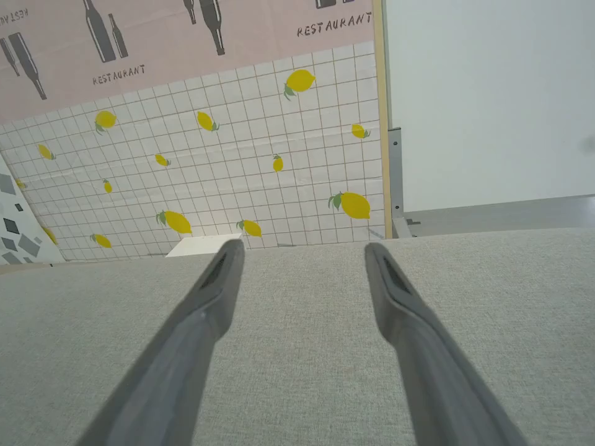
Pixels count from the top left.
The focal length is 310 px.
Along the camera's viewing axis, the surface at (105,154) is 0.961 m out.
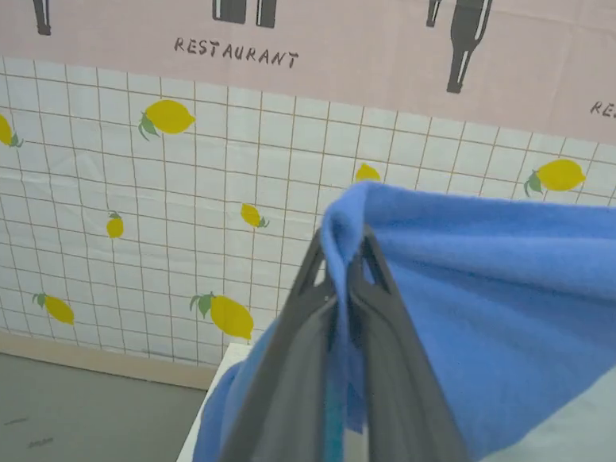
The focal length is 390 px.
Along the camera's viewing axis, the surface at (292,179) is 0.619 m out.
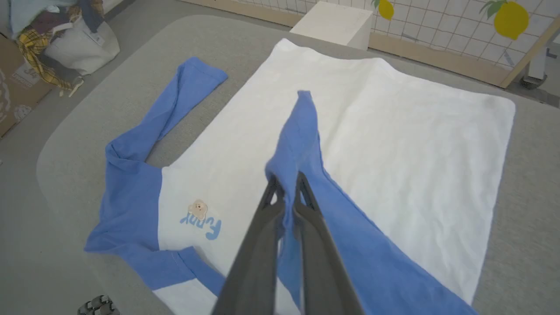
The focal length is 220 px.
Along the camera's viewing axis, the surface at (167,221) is 0.262 m out.
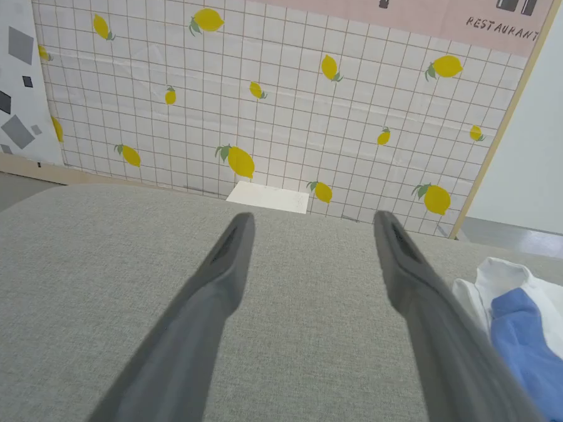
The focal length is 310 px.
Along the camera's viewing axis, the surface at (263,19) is 0.735 m out.
